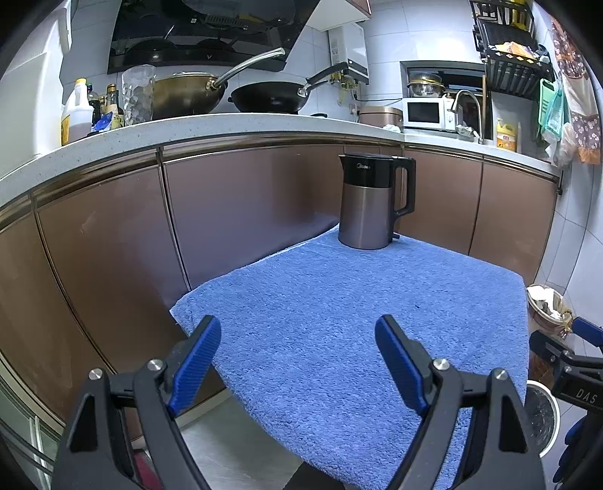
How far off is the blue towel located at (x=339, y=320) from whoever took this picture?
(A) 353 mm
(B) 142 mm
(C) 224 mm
(A)
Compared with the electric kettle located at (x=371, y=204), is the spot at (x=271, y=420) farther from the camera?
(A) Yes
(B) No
(B)
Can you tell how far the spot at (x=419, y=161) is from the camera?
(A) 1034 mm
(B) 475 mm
(A)
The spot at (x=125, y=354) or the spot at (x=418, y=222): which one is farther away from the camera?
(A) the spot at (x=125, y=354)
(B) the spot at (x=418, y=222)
(B)
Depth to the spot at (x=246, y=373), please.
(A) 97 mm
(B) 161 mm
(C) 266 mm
(C)
